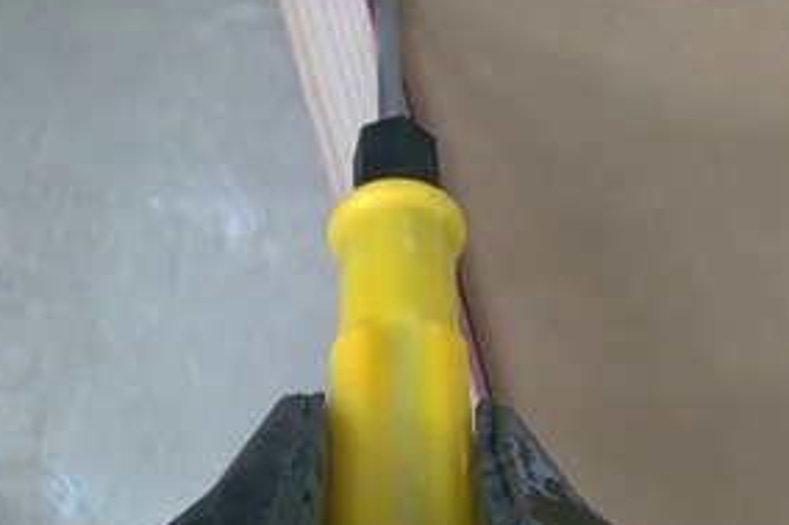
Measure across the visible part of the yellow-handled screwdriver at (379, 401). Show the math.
Actual size ≈ 1.6 cm
Endpoints: (329, 401), (470, 401)
Size in the image = 470 - 329 = 141 px
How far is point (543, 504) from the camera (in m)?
0.105
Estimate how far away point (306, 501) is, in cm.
10.7
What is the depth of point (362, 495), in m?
0.123
